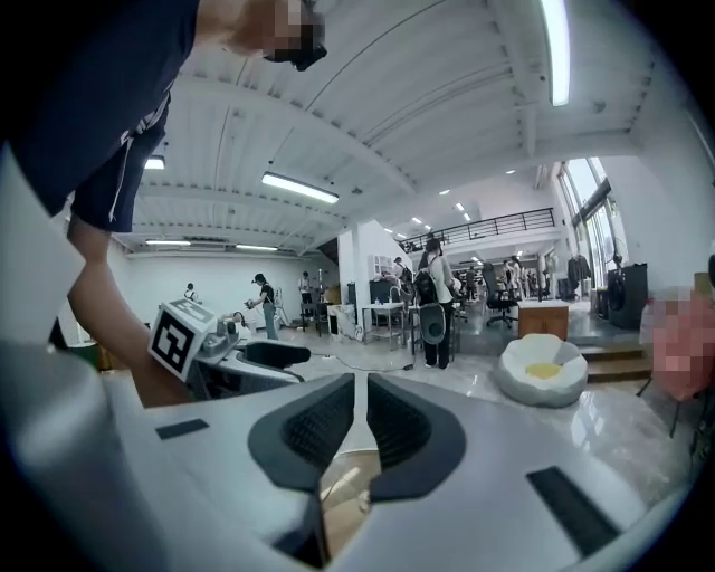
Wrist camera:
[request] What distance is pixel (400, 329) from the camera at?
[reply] Approximately 3.29 metres
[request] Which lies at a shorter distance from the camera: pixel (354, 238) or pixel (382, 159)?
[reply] Pixel (382, 159)
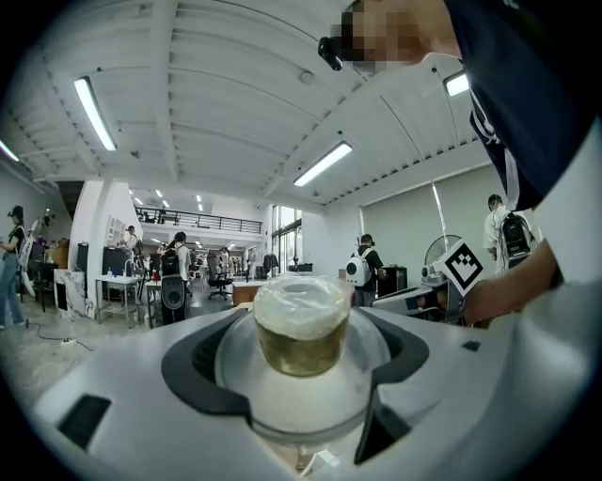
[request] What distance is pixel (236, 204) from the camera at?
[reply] Approximately 5.27 metres
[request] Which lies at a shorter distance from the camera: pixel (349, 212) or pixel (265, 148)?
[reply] Pixel (265, 148)
